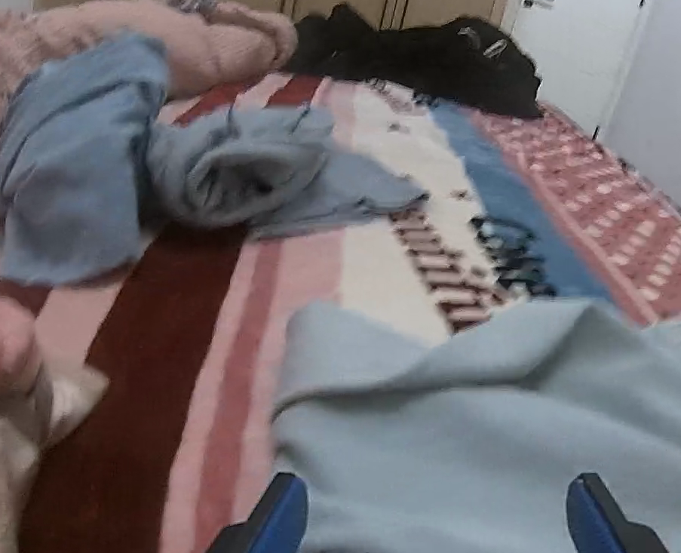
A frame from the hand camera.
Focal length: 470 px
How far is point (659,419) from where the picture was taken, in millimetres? 175 millimetres
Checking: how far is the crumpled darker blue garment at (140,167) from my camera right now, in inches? 13 inches
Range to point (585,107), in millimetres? 2462 millimetres
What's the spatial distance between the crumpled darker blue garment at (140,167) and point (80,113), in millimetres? 68 millimetres
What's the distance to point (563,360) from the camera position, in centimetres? 20 centimetres
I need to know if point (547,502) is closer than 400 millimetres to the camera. yes
